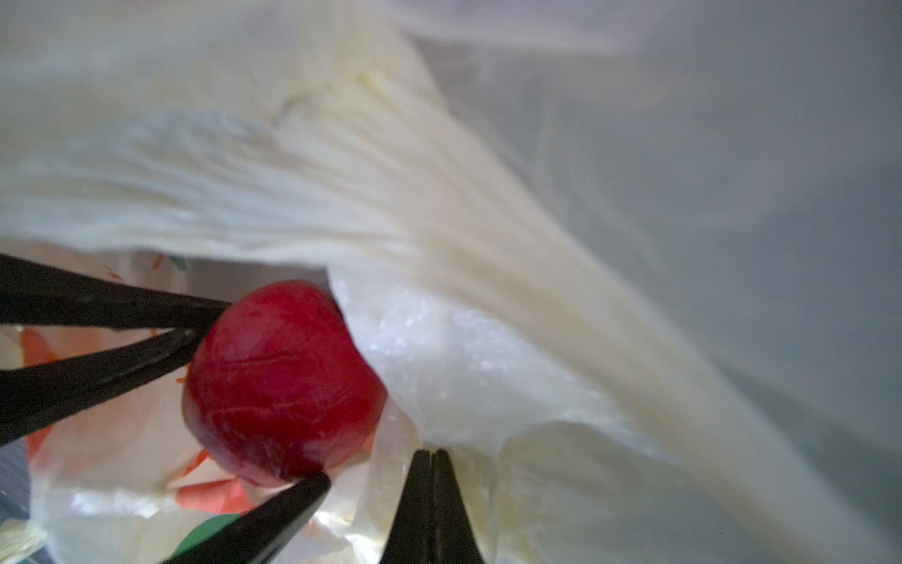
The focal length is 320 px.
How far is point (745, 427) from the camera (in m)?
0.10
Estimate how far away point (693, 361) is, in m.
0.10
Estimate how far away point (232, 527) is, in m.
0.08
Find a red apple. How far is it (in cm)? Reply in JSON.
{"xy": [283, 400], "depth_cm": 9.4}
